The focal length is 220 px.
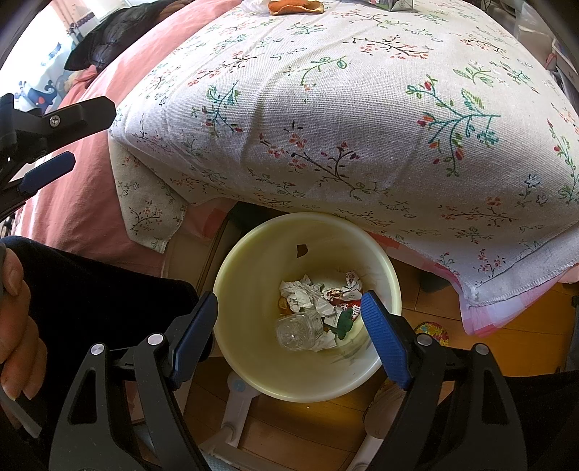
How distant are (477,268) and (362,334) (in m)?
0.23

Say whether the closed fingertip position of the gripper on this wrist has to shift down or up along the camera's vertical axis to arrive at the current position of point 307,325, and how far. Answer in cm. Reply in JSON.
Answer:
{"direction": "down", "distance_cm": 9.1}

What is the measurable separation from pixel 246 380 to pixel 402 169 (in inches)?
9.65

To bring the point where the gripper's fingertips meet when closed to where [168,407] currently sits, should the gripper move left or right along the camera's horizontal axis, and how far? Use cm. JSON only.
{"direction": "left", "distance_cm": 3.5}

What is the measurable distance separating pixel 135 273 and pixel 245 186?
0.20 meters

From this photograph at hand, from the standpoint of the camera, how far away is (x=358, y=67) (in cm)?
8.1

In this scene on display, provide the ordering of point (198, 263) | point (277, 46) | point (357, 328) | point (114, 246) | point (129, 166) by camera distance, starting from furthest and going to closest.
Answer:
point (198, 263) > point (357, 328) > point (114, 246) > point (129, 166) > point (277, 46)

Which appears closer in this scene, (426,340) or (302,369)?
(426,340)

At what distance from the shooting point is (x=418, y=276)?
391 mm

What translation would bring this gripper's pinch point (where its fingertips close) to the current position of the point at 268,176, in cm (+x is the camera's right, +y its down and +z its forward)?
(-1.6, -8.1, 3.6)

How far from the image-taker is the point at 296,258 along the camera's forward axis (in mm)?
371

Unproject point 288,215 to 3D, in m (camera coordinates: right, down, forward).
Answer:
(0.001, -0.024, 0.256)

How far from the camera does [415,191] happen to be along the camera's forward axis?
11.2 centimetres

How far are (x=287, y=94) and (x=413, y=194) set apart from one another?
9.0 centimetres

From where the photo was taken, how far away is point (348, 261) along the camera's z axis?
1.139 ft

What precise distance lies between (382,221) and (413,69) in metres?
0.14

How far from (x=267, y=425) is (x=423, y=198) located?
1.779 feet

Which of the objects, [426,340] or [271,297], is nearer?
[426,340]

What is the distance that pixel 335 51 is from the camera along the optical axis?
3.70 inches

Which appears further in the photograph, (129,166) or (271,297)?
(271,297)

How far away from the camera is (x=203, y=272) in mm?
446

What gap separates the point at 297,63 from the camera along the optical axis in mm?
95

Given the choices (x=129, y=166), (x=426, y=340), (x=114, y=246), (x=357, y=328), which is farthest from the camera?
(x=357, y=328)

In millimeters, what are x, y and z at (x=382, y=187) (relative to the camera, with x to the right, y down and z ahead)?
(56, -29, 123)

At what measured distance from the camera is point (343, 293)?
0.37 metres

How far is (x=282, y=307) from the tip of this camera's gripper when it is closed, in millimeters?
296

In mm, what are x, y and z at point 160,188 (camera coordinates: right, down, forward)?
(-177, -64, 268)
